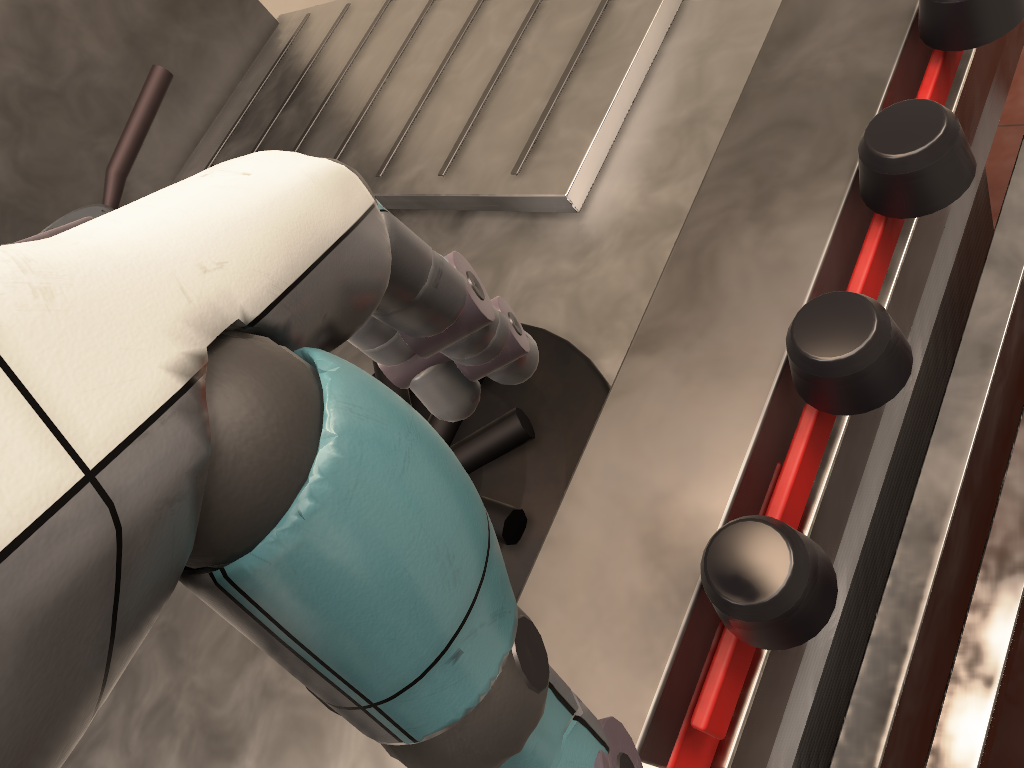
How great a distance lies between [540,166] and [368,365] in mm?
225

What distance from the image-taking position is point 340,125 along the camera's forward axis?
891 mm

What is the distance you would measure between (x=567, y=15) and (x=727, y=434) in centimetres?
55.4

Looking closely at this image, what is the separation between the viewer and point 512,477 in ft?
1.698

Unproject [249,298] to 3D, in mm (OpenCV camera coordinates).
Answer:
(-34, -11, 102)

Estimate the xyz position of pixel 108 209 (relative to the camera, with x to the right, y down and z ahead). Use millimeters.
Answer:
(-387, -167, 761)

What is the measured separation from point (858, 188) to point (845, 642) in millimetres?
507

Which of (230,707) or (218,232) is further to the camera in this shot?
(230,707)

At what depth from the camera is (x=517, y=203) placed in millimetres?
672

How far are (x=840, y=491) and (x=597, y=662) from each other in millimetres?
162

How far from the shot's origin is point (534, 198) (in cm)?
65.2

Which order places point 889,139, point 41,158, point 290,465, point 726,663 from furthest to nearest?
point 41,158 → point 889,139 → point 726,663 → point 290,465

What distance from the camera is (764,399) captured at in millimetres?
342

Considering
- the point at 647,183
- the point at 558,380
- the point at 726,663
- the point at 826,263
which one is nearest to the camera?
the point at 726,663

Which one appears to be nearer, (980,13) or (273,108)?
(980,13)

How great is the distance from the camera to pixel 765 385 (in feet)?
1.133

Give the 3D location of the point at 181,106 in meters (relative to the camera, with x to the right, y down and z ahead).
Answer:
(-0.443, -0.372, 1.064)

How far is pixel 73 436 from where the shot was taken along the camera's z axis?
2.94 inches

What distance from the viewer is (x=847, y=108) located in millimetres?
396

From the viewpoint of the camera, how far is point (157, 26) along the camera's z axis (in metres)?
1.025

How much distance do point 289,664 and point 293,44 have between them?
1128 millimetres

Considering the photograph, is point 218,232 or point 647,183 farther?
point 647,183

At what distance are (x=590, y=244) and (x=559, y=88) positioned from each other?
0.550 feet
